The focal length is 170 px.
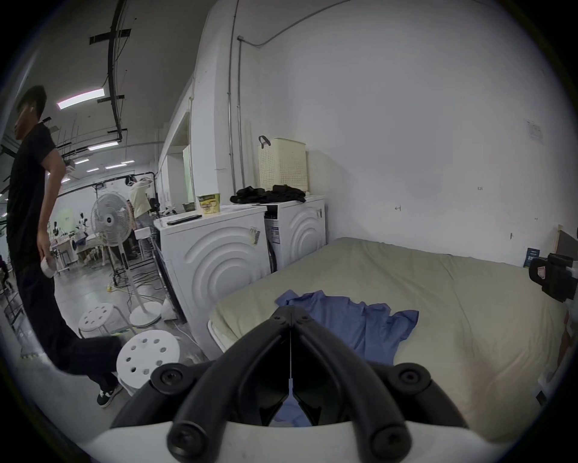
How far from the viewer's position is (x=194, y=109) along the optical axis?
5.816 ft

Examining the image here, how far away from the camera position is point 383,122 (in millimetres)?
1008

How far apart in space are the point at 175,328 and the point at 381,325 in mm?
1466

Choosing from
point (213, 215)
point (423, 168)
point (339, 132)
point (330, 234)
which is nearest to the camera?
point (213, 215)

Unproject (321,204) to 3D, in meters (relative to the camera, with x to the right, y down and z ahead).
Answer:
(0.262, -0.229, 1.385)

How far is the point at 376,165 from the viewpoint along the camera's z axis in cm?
115.9

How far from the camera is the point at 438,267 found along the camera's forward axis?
0.71 metres

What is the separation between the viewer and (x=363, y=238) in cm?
138.4

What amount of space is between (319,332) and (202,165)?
2.18 m

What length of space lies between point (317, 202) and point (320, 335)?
130.7 centimetres

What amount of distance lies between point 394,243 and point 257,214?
106.2 cm

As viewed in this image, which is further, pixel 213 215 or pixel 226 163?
pixel 226 163

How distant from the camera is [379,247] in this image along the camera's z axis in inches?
42.83

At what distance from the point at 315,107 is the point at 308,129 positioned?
0.24 meters

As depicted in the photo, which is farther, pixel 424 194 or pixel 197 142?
pixel 197 142

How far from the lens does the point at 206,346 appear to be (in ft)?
2.40

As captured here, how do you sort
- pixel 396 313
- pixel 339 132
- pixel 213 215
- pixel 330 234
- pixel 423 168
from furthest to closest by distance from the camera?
pixel 330 234
pixel 339 132
pixel 423 168
pixel 213 215
pixel 396 313

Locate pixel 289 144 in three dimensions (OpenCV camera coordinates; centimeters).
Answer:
(-0.2, -73.4, 131.6)

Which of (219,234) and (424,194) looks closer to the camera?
(219,234)

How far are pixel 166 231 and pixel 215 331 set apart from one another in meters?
0.43

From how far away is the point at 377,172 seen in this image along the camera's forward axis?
1.17 meters

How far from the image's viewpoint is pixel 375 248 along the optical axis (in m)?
1.08

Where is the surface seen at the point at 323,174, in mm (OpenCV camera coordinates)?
(319, -536, 1509)
